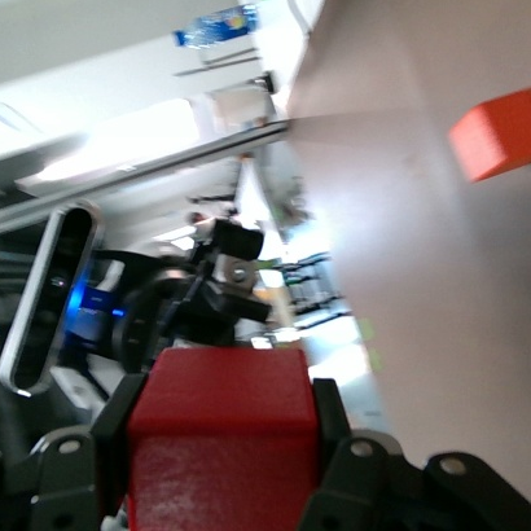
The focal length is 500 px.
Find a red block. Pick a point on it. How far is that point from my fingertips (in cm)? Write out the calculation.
Where the fingertips would meet: at (233, 404), depth ≈ 16.4 cm
Red block: at (224, 421), depth ≈ 12.6 cm
Forward = object depth − fingertip depth = 12.6 − 16.4 = -3.8 cm
Right of the fingertips ≈ 0.0 cm
Down from the fingertips ≈ -1.0 cm
Straight-line distance = √(forward² + right² + down²) = √((-3.8)² + 0.0² + (-1.0)²) = 3.9 cm
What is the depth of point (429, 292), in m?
0.71
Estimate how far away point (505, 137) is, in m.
0.37
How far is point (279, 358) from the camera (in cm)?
16.0
